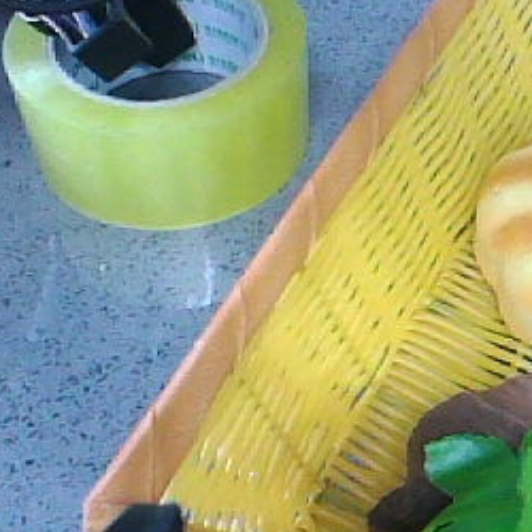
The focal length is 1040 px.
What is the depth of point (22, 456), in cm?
33.4
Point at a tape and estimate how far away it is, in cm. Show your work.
Position in the image: (130, 156)
Endpoints: (34, 150), (305, 38)
Size in the image = √((305 - 34)² + (150 - 38)²) = 293 px
Physical size ≈ 11.0 cm
Distance = focal length · physical size / size in the image = 1040 · 11.0 / 293 = 39.0 cm
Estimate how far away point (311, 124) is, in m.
0.430
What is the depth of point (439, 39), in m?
0.349
